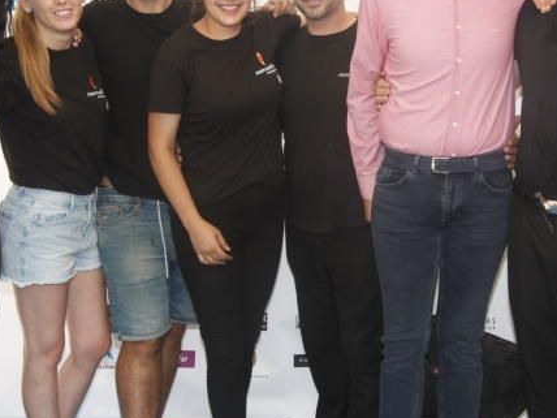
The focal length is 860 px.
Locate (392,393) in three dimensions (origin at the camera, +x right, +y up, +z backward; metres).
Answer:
(0.34, -0.55, -2.59)

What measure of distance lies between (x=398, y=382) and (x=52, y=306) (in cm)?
115

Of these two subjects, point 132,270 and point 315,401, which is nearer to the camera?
point 132,270

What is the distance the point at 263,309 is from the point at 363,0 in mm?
1076

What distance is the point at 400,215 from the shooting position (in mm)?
2419

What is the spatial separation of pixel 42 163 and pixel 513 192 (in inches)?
57.0

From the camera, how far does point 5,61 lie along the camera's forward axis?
2.64 metres

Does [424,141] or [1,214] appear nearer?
[424,141]

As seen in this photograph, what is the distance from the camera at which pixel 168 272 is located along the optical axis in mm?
3083

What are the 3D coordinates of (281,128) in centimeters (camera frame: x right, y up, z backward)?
(1, 27, -282)

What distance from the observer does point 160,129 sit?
8.75ft

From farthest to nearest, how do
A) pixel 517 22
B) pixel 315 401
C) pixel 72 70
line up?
pixel 315 401 → pixel 72 70 → pixel 517 22

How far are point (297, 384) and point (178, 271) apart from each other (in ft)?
2.88

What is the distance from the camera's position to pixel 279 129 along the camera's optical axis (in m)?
2.81

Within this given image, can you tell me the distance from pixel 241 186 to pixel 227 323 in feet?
1.48

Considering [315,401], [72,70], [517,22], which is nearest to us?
[517,22]

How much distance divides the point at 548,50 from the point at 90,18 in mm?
1562

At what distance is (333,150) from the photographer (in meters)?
2.69

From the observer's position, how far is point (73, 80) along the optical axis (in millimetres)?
2751

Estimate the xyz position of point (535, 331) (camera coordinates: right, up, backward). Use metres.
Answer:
(0.73, -0.35, -2.39)

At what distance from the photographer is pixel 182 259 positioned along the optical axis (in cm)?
281

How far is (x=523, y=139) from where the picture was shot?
2299 mm

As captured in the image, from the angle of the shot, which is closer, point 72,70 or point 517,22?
point 517,22
